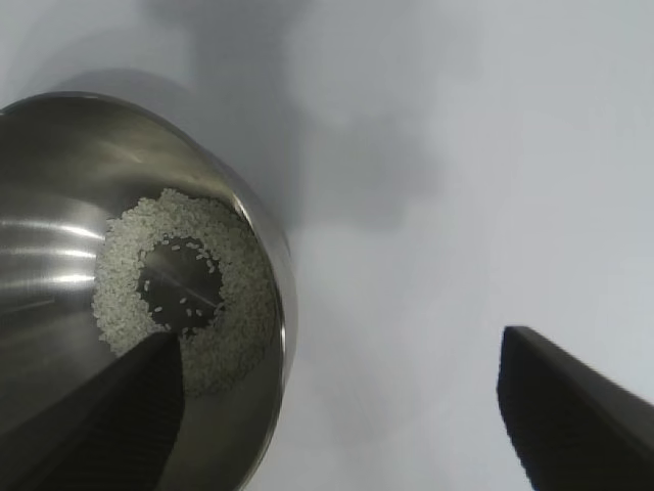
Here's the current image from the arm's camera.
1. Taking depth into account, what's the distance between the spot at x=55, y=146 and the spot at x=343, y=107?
approximately 0.157 m
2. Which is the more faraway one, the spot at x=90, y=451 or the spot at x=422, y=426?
the spot at x=422, y=426
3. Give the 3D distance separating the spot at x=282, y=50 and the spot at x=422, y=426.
approximately 0.235 m
